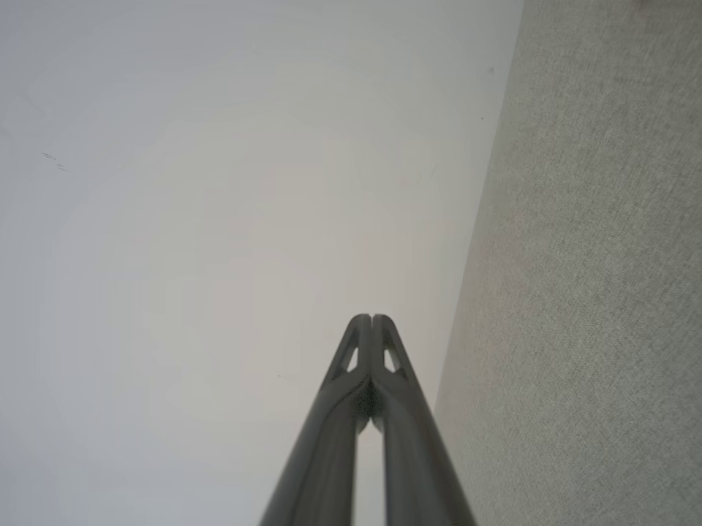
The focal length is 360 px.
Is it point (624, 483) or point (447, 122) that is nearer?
point (624, 483)

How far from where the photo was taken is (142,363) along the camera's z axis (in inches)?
24.83

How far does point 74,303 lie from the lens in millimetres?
582

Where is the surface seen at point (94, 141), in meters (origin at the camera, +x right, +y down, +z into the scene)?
(-0.346, -0.164, 0.508)

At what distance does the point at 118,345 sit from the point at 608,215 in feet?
2.307

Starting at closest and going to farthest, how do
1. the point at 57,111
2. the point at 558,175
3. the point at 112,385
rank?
the point at 558,175 < the point at 57,111 < the point at 112,385

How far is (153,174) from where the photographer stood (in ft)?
1.735

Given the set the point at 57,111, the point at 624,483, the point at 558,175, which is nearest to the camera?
the point at 624,483

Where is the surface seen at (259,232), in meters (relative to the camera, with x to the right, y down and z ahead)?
(-0.142, -0.046, 0.568)

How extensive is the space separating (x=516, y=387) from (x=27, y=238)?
2.223 ft

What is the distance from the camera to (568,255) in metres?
0.205

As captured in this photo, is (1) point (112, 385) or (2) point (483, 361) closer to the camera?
(2) point (483, 361)

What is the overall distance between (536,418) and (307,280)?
424mm

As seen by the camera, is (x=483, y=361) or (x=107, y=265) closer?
(x=483, y=361)

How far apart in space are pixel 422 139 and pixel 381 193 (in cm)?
10.3

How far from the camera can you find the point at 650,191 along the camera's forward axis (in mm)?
150

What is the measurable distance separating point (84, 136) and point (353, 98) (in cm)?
37.2

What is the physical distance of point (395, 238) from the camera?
594mm

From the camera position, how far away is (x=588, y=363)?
7.14 inches

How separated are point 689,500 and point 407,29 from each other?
0.577 metres

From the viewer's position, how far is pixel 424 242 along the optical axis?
24.31 inches

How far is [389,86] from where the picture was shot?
54.6 centimetres

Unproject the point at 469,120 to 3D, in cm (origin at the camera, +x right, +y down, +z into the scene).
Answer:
(18.3, -22.1, 56.8)
